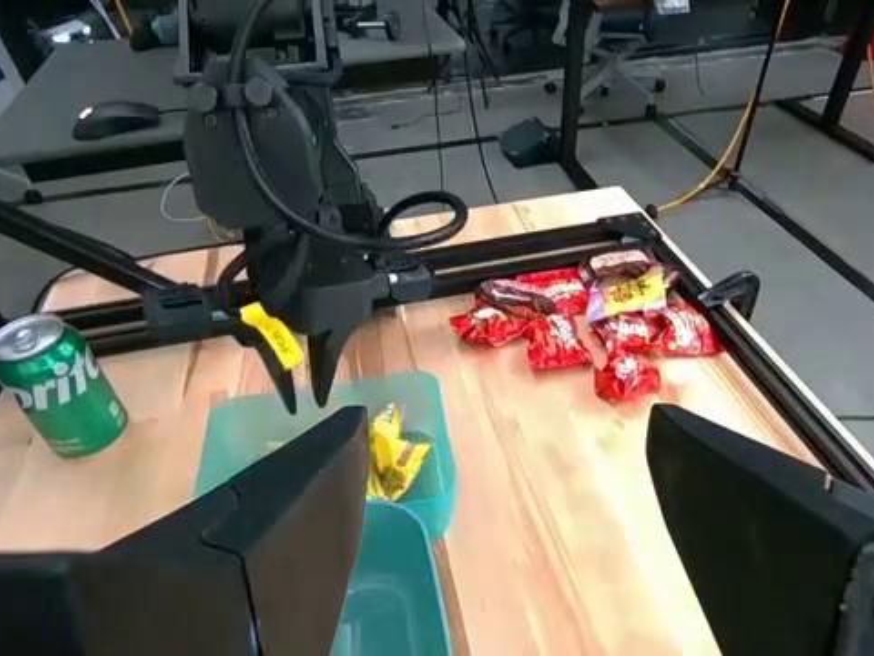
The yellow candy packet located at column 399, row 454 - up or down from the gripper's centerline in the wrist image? down
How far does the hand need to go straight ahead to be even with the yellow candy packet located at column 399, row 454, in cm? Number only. 29.8
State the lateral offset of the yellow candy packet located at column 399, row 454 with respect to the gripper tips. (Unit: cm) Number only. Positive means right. -5.9
